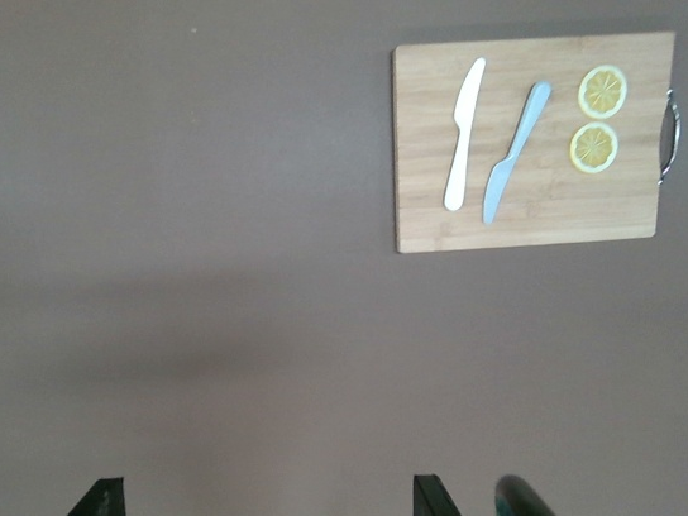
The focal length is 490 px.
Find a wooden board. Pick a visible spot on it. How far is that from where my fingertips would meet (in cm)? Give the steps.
Where the fingertips would meet: pixel (269, 483), depth ≈ 16.4 cm
Wooden board: pixel (553, 202), depth ≈ 60.3 cm
Forward = object depth - fingertip depth = 60.3 - 16.4 = 43.9 cm
Right of the fingertips ≈ 32.3 cm
Down from the fingertips ≈ -18.7 cm
Total distance = sqrt(forward^2 + right^2 + down^2) = sqrt(43.9^2 + 32.3^2 + (-18.7)^2) = 57.6 cm
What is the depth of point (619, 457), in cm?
69.3
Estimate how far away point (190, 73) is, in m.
0.558
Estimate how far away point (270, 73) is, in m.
0.563
